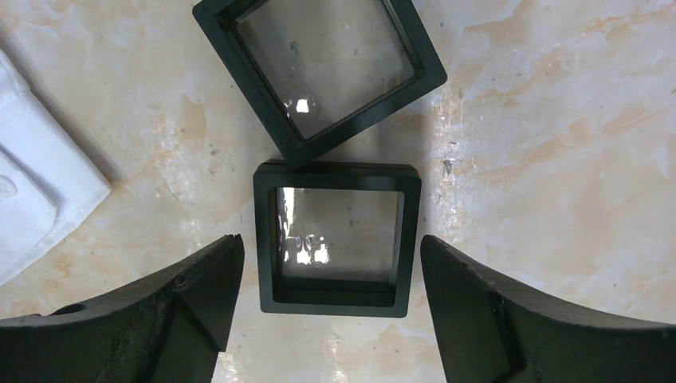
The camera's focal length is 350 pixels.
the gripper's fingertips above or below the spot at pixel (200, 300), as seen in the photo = above
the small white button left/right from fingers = left by 15.6 cm
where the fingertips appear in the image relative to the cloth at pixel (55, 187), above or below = below
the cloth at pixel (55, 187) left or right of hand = left
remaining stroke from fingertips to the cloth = 2.8 cm
